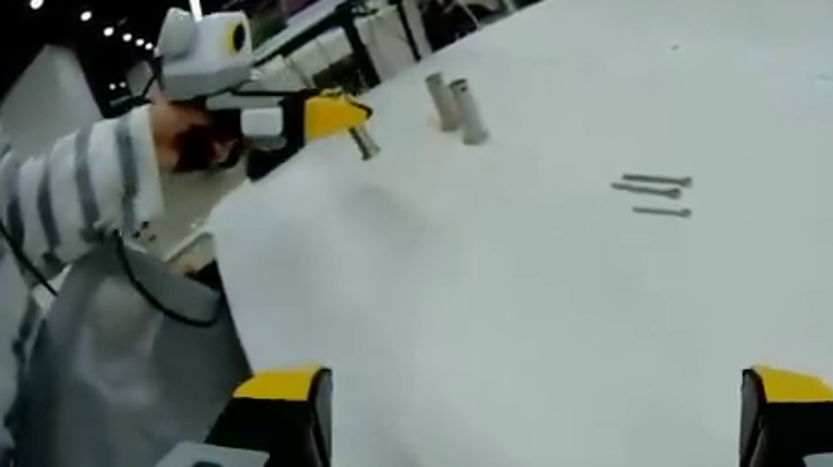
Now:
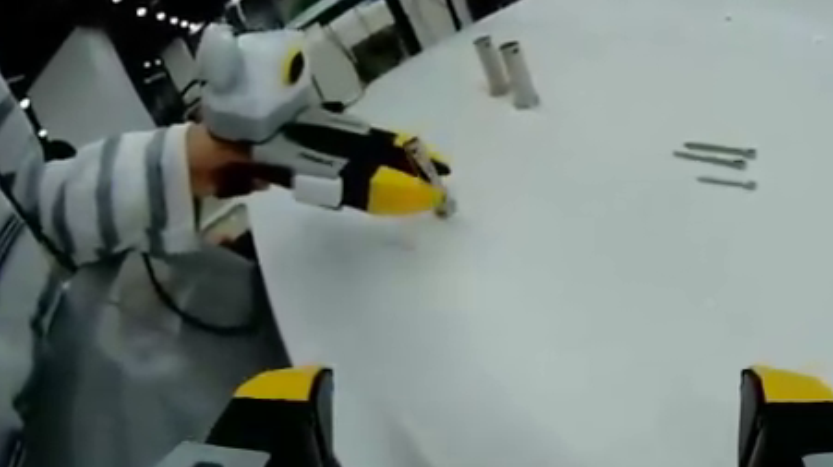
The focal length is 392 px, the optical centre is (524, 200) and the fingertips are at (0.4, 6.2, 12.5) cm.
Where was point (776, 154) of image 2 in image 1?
[714, 180]
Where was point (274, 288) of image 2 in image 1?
[239, 320]
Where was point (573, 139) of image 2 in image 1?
[519, 172]
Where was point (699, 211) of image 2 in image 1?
[642, 238]
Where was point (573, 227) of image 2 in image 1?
[517, 257]
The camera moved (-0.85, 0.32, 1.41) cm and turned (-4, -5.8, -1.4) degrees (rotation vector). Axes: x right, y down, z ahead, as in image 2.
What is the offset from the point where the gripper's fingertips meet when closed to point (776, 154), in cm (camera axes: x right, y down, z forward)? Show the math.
Same point in image 1: (714, 180)
Lens distortion: too large to triangulate
Estimated depth ≈ 23.1 cm
Right of the camera ≈ 17.5 cm
Down from the camera ≈ -3.3 cm
From the fingertips = (right, down, depth) − fingertips = (17.5, -3.3, 23.1) − (0.4, 6.2, 12.5) = (17.1, -9.5, 10.6) cm
Between the fingers? no
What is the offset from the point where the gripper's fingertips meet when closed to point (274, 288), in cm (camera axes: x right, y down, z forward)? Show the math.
Same point in image 1: (239, 320)
Lens distortion: too large to triangulate
Estimated depth ≈ 28.0 cm
Right of the camera ≈ -21.5 cm
Down from the camera ≈ 7.6 cm
From the fingertips = (right, down, depth) − fingertips = (-21.5, 7.6, 28.0) − (0.4, 6.2, 12.5) = (-21.9, 1.4, 15.5) cm
Between the fingers? no
